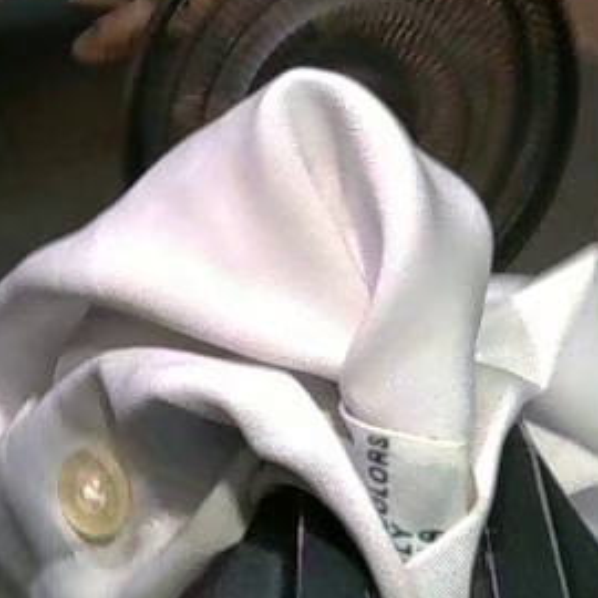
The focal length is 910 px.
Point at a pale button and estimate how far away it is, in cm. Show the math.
Position in the image: (94, 495)
Edge pixels: (94, 452), (94, 541)
Span in the image = 541 - 452 = 89 px
Physical span: about 1.1 cm
Distance = focal length * physical span / span in the image = 910 * 1.1 / 89 = 11.2 cm
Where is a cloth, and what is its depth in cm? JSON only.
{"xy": [286, 313], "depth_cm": 9.2}
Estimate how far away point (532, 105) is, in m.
0.66
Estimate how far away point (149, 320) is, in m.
0.10
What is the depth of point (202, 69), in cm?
58.1
